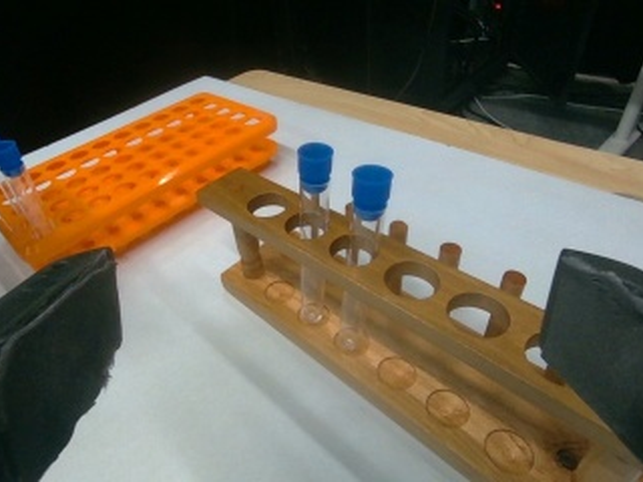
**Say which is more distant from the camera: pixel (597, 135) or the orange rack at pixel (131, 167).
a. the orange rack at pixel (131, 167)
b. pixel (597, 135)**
b.

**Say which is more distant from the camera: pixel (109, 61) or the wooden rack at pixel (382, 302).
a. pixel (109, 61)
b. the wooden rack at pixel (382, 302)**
a.

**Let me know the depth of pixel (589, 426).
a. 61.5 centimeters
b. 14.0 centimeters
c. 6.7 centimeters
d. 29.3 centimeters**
b.

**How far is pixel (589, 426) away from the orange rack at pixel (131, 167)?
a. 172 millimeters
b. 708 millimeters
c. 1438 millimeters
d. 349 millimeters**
d.

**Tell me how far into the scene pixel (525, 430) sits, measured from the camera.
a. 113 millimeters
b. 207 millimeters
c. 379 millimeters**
b.

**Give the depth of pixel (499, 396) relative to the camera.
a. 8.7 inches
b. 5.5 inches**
a.

